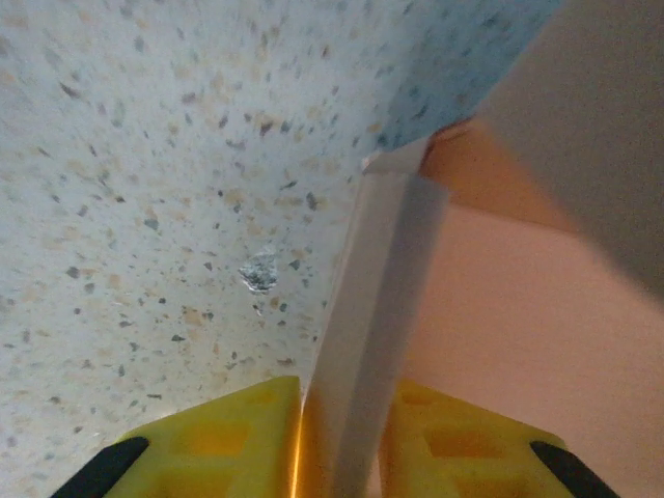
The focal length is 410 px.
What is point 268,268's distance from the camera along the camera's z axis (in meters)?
0.09

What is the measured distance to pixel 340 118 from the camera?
0.295 ft

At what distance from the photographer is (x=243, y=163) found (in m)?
0.09

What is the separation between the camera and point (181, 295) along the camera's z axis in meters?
0.09

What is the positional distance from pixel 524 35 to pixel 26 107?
4.28 inches

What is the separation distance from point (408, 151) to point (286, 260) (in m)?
0.04

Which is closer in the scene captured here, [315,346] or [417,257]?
[417,257]

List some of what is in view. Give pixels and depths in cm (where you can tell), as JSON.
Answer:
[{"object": "box floor", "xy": [519, 342], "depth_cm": 10.7}, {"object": "doubled upright side wall", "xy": [379, 270]}]

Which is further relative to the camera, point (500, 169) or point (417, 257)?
point (500, 169)

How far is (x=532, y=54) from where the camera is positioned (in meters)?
0.10

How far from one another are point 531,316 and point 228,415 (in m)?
0.08

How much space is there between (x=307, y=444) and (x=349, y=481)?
0.01 meters

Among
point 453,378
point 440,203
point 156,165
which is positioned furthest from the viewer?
point 453,378

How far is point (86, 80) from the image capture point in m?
0.08

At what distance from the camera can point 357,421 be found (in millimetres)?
68

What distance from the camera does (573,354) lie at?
109 mm

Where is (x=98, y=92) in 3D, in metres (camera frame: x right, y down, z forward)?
(-0.048, -0.032, 0.082)

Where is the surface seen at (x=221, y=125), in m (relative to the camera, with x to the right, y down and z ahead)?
(-0.024, -0.026, 0.086)
